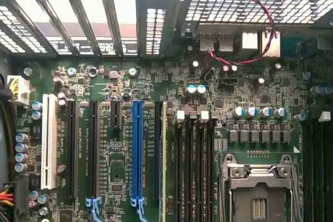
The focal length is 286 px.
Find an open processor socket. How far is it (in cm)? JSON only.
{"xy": [260, 211], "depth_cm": 27.1}
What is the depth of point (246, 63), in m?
0.271
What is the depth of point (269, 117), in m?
0.276
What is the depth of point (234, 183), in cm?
26.5
